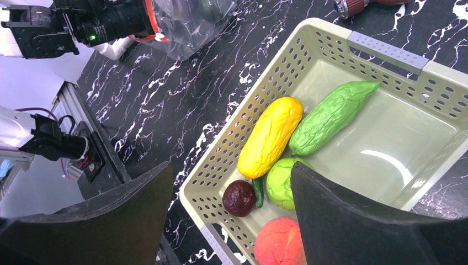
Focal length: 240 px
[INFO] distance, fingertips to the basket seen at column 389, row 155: 231 mm
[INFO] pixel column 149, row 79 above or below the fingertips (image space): Above
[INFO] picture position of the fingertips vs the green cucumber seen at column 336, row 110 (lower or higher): Lower
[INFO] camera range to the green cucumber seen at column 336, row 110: 288 mm
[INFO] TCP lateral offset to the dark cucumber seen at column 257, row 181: Right 35 mm
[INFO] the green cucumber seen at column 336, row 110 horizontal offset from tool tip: Right 127 mm
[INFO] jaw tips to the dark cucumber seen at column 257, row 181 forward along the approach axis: 84 mm
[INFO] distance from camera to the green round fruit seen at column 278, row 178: 284 mm
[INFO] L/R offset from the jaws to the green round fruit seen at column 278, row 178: Right 55 mm
